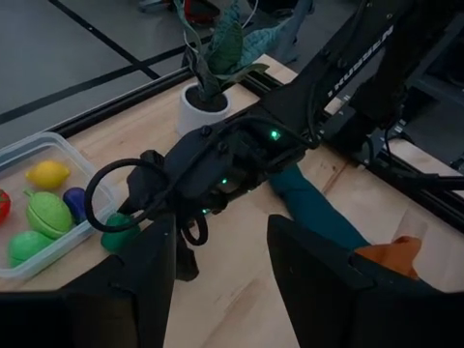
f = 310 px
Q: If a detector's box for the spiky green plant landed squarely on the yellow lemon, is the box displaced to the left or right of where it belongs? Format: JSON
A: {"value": "left"}
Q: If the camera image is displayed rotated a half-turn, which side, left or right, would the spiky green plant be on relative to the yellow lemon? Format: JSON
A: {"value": "left"}
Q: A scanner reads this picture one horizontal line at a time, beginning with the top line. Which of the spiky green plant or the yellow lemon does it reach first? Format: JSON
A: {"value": "the spiky green plant"}
